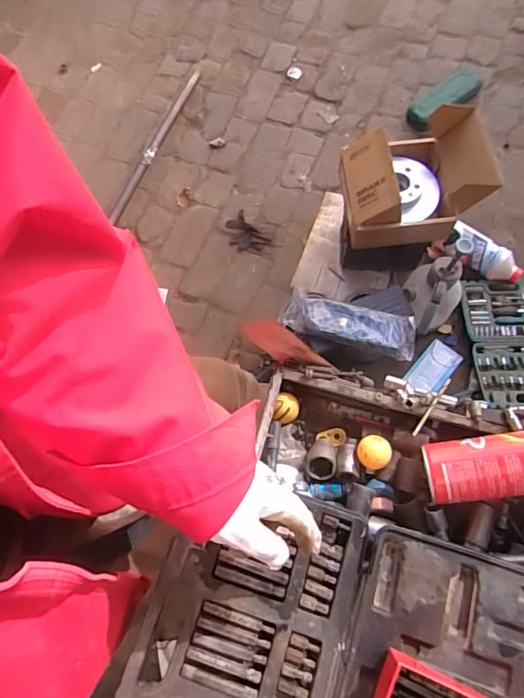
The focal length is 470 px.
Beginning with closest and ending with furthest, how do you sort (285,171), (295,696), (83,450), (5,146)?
1. (5,146)
2. (83,450)
3. (295,696)
4. (285,171)

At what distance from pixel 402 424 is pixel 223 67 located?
161.6 centimetres

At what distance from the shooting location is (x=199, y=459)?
0.350m

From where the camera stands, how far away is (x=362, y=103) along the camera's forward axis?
65.81 inches

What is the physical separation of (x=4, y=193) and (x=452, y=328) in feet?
4.124

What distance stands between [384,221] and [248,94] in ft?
2.888

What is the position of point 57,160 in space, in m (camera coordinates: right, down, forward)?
(-0.114, -0.105, 0.263)

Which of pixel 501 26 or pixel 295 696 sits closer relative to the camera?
pixel 295 696

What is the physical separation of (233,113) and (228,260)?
23.32 inches

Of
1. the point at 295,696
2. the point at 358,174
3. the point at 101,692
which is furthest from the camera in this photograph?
the point at 358,174

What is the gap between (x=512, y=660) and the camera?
0.443 meters

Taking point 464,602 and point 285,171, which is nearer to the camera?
point 464,602

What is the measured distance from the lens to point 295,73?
1.710 metres

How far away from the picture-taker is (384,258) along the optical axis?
4.522 feet

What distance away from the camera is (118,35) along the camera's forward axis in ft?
5.727

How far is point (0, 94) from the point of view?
24.3 cm

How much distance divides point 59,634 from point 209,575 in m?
0.155

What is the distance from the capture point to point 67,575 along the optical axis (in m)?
0.333

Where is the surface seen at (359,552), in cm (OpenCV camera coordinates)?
(10.0, 20.9, 48.4)

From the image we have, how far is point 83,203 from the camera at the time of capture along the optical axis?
279 millimetres

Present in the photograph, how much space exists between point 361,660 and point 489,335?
104.0cm

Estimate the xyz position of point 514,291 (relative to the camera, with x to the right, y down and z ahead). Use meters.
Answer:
(0.720, -0.164, 1.346)

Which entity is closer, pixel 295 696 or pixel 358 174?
pixel 295 696
